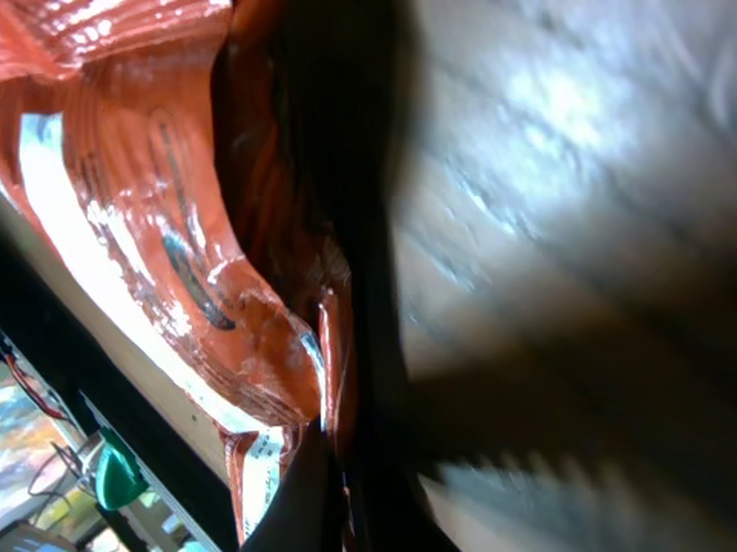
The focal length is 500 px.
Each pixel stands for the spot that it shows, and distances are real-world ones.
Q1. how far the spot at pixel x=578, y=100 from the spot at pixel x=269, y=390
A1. Just about 6.8 centimeters.

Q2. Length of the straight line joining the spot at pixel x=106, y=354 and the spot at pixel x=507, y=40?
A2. roughly 26.9 centimeters

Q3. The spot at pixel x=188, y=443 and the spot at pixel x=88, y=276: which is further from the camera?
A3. It's the spot at pixel x=188, y=443.

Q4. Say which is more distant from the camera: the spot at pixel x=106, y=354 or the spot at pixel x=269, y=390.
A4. The spot at pixel x=106, y=354 is further away.

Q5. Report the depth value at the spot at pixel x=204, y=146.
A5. Its depth is about 6.1 centimeters.

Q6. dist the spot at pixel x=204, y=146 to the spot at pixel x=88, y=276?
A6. 4.7 centimeters or so.

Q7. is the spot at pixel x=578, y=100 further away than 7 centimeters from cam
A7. no

